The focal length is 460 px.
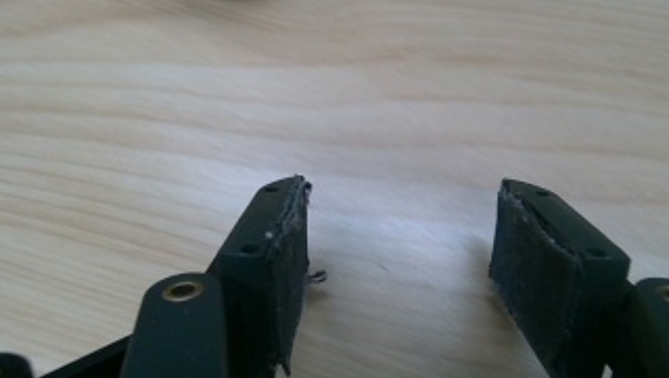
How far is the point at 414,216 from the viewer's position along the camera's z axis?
11.6cm

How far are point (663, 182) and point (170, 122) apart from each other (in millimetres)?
139

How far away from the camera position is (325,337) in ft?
0.34

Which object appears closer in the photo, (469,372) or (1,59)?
(469,372)

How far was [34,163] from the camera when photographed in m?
0.13

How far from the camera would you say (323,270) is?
0.11m

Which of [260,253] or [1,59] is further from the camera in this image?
[1,59]

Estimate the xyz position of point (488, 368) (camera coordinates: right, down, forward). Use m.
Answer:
(0.034, 0.040, 0.098)

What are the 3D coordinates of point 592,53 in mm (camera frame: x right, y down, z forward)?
(81, -43, 137)

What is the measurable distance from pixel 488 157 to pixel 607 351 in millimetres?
66

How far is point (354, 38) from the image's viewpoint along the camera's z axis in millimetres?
148

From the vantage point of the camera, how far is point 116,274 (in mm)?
116

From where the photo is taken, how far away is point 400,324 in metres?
0.10

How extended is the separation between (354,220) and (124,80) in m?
0.09

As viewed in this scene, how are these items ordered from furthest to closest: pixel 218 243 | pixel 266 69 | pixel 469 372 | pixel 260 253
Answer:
pixel 266 69, pixel 218 243, pixel 469 372, pixel 260 253

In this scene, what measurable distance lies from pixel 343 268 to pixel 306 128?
44mm

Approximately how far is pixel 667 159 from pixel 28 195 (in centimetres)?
17.5

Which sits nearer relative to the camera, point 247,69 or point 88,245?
point 88,245

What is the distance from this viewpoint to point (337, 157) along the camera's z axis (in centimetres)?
12.7

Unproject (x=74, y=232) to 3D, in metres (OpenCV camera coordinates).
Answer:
(-0.068, 0.012, 0.122)

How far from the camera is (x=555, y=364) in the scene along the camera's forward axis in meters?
0.07

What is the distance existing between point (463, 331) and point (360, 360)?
0.080 ft

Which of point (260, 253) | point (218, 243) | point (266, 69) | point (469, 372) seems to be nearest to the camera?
point (260, 253)
